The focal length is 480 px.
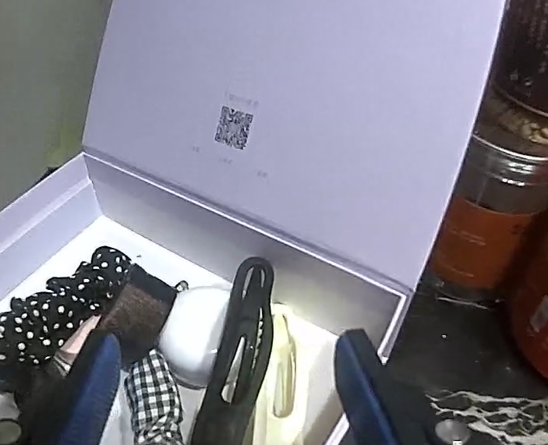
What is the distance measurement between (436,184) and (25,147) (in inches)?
20.60

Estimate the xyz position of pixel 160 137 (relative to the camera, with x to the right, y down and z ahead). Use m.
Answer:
(-0.063, -0.048, 0.260)

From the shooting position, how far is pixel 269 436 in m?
0.189

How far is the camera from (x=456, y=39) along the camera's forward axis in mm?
183

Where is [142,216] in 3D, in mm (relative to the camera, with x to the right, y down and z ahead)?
(-83, -4, 294)

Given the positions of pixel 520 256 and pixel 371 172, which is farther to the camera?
pixel 520 256

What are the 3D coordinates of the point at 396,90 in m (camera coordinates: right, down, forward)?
(0.054, -0.057, 0.199)

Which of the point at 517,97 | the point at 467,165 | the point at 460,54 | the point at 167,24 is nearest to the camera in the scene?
the point at 460,54

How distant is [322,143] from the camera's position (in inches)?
8.61

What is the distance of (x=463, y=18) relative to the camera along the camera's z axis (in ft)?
0.591

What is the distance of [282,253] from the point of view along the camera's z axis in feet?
0.789

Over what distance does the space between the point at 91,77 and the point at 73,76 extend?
24 millimetres

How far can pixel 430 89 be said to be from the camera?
7.56 inches

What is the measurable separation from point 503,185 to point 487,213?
0.019 m

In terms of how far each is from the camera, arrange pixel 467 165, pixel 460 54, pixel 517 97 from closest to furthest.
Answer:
1. pixel 460 54
2. pixel 517 97
3. pixel 467 165

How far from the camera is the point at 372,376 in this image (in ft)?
0.324

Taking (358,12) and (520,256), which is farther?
(520,256)

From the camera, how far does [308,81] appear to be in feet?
0.711

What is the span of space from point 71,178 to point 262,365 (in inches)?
7.06

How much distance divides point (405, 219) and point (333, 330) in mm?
81

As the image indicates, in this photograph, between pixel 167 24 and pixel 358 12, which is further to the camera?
pixel 167 24

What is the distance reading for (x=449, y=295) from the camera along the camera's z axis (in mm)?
280

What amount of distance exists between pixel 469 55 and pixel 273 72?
9.3cm
